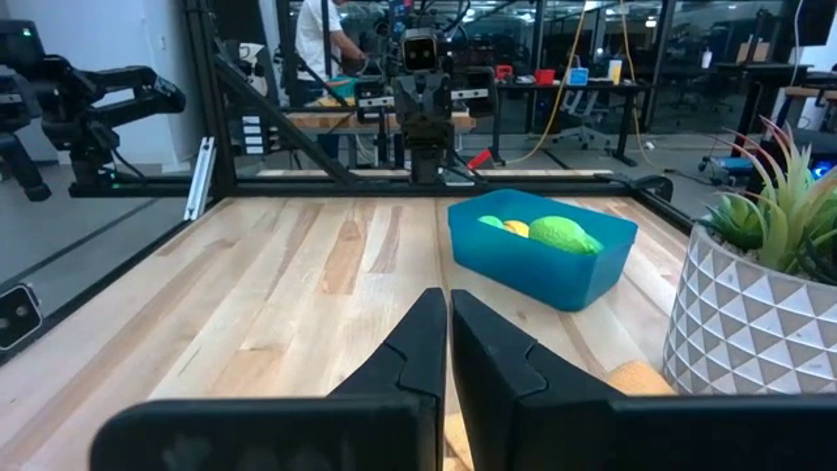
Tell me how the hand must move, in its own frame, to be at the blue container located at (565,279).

Right: 5.3 in; down: 5.1 in; forward: 10.9 in

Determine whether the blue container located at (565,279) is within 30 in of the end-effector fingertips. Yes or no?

Yes

